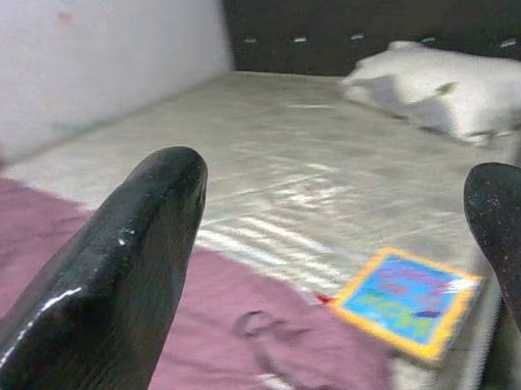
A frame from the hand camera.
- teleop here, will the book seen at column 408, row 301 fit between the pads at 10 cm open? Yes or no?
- no
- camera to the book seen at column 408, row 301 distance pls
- Looks like 58.6 cm.
